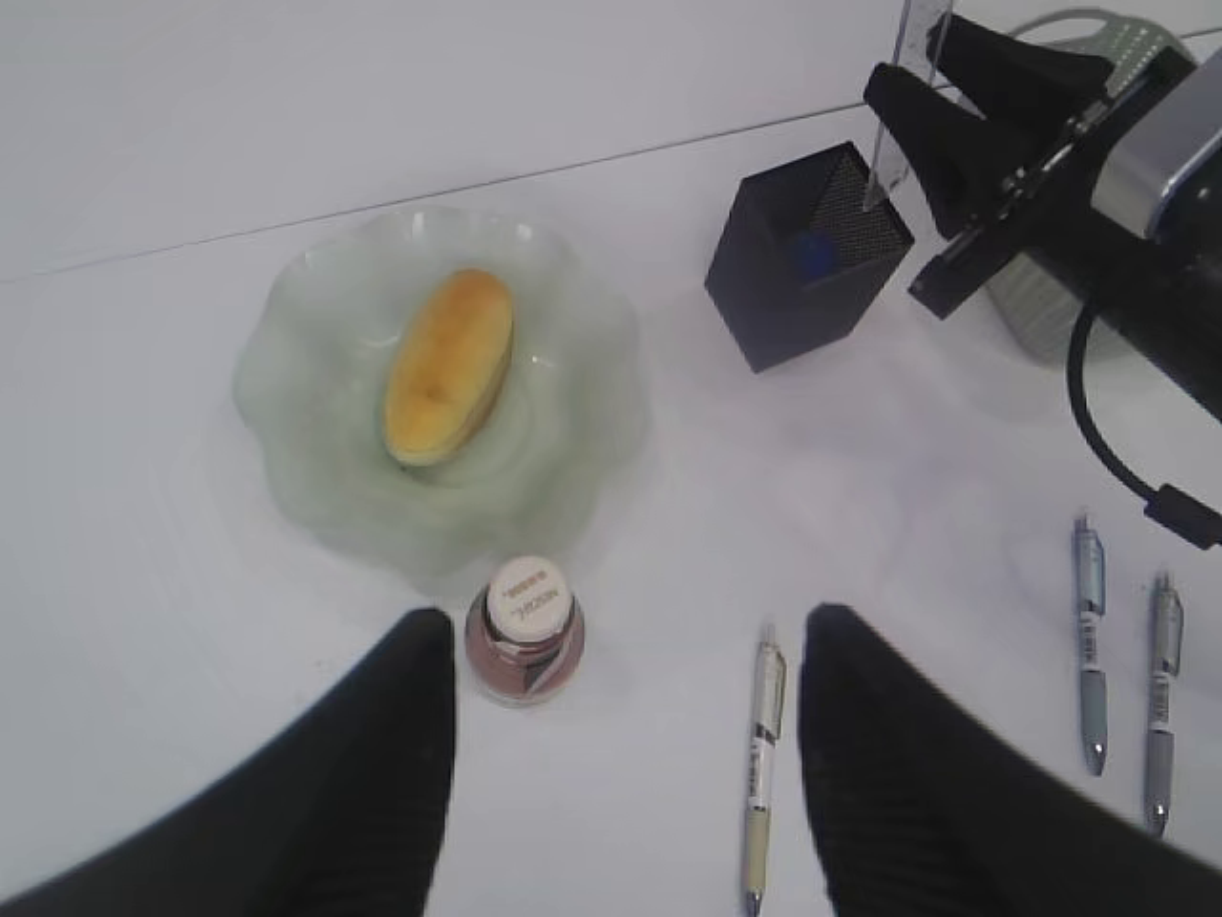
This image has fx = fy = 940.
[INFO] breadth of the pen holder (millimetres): 122
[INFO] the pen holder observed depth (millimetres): 493
